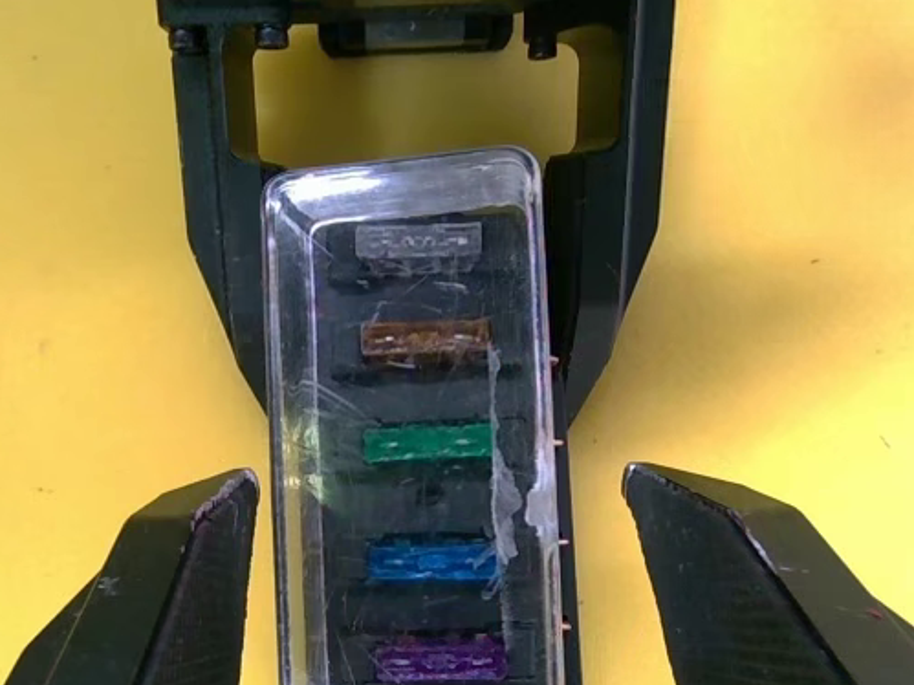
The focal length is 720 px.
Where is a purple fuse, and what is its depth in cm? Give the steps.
Position in the image: (413, 658)
Opposite edges: (374, 660), (506, 658)
Apparent size = sqrt((506 - 374)^2 + (660 - 658)^2) = 132 px
True size: about 2.0 cm
Depth = focal length * true size / apparent size = 720 * 2.0 / 132 = 10.9 cm
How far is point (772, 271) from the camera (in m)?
0.14
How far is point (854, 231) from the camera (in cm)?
14.0
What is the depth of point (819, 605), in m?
0.06
